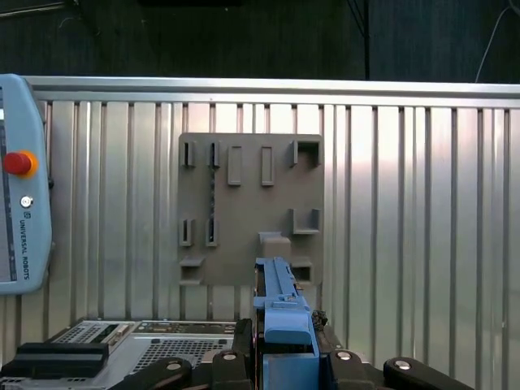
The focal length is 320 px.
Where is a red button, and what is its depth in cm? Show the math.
Position in the image: (17, 162)
Opposite edges: (17, 152), (17, 174)
Size in pixels = 174 − 152 = 22 px
True size ≈ 2.8 cm
Distance from the camera = focal length × true size / size in pixels = 320 × 2.8 / 22 = 40.7 cm
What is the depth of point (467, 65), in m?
1.292
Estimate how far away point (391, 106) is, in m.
0.471
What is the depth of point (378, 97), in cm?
47.0
